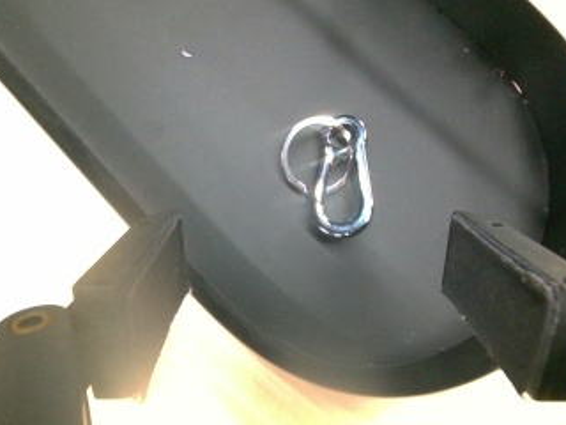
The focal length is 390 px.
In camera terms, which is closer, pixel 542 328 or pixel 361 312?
pixel 542 328

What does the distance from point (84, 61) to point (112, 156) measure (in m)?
0.044

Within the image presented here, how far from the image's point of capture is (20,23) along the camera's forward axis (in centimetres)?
16.3

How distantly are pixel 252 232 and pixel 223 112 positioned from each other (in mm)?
51

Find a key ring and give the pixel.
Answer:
(310, 158)

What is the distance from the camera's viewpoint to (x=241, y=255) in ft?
0.497

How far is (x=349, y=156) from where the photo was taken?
0.157 m

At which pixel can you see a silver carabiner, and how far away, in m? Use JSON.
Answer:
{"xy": [344, 188], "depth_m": 0.155}

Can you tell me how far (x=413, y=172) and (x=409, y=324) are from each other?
0.198 ft

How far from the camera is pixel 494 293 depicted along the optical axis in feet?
0.266

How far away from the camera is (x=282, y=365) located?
0.134 metres

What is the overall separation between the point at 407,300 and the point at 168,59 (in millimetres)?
139

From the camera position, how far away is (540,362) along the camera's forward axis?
2.72 inches

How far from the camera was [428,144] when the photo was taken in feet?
0.519

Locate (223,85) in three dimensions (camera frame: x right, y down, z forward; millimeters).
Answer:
(-25, -53, 160)

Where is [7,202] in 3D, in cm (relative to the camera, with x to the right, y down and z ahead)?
(-11.1, -0.4, 15.3)

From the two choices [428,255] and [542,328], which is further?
[428,255]

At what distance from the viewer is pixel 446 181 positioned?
156 mm
